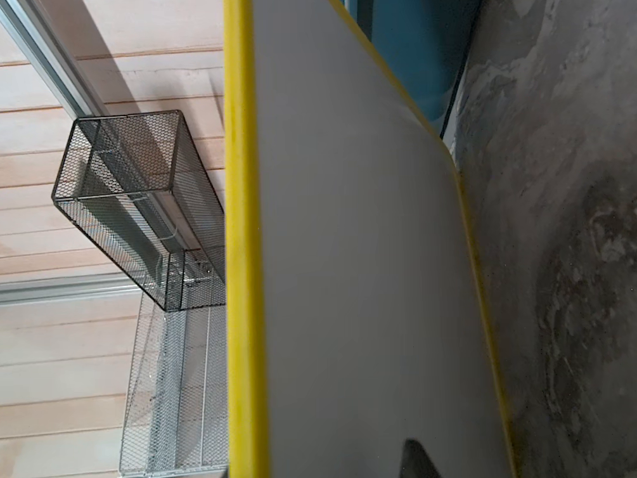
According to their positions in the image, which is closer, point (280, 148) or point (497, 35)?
point (280, 148)

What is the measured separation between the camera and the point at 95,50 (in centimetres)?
49.1

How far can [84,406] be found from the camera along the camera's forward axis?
81.1 cm

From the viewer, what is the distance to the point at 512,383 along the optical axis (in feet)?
0.74

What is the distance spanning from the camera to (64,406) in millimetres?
814

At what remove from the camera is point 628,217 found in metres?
0.12

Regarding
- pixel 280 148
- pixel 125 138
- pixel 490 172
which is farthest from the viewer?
pixel 125 138

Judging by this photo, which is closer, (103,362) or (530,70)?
(530,70)

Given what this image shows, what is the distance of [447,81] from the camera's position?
24.9 cm

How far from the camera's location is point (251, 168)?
88mm

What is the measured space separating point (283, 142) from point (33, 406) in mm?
936

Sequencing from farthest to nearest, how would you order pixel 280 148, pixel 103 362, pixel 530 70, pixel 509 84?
1. pixel 103 362
2. pixel 509 84
3. pixel 530 70
4. pixel 280 148

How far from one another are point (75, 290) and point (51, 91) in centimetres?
51.6

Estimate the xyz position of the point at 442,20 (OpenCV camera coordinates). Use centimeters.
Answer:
(6.3, -10.4, 21.1)

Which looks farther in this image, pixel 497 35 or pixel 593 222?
pixel 497 35

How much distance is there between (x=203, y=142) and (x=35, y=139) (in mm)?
221

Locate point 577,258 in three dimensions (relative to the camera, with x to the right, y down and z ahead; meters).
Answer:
(0.096, 0.006, 0.154)

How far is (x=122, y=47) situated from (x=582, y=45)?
49.3 centimetres

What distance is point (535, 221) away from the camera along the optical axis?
0.599 feet

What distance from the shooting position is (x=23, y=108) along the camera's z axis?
21.67 inches

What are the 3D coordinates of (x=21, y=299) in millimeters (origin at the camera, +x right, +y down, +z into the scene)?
(-604, 113, 896)

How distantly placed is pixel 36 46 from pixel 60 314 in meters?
0.60

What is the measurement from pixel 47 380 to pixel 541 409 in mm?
904
